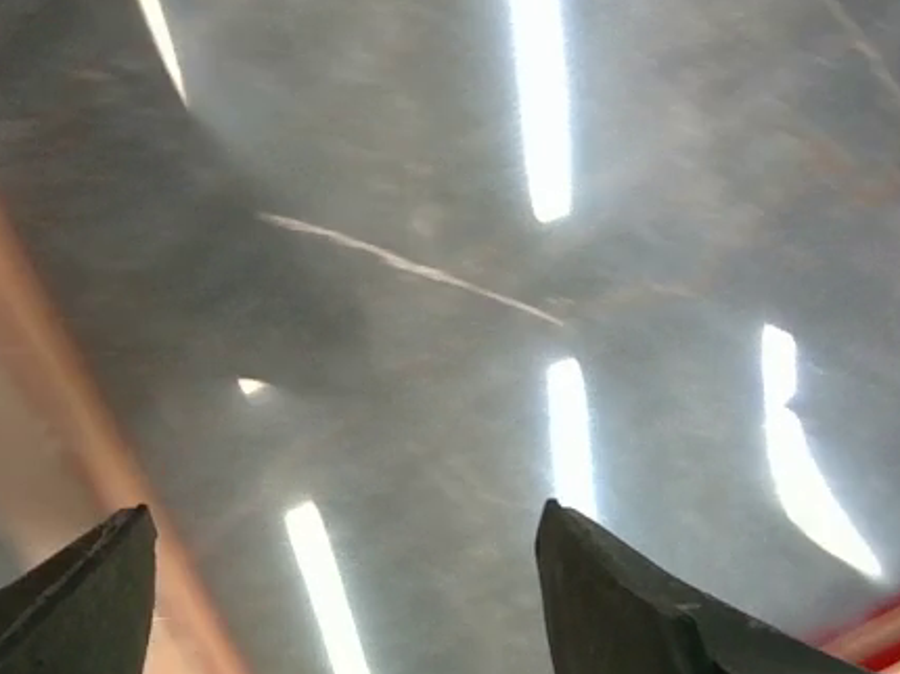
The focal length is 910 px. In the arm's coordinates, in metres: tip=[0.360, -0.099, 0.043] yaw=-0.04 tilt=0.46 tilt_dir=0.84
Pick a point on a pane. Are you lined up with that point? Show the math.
Pane: at (662, 214)
Going straight down, the gripper lands at: (295, 419)
Error right in the image ~ 0.077 m
Error up in the image ~ 0.033 m
Image right, in the arm's axes = (cos(yaw), sin(yaw)) = (cos(-0.04), sin(-0.04)) = (0.999, -0.040)
Image up, in the arm's axes = (-sin(yaw), cos(yaw)) = (0.040, 0.999)
Move = error right * image right + error up * image up = 0.077 * (0.999, -0.040) + 0.033 * (0.040, 0.999) = (0.078, 0.030) m
New position = tip + move = (0.360, -0.099) + (0.078, 0.030) = (0.438, -0.069) m
Length of the move = sqrt(0.078**2 + 0.030**2) = 0.084 m
Lined up (within 0.02 m)? 0.084 >= 0.02, so no
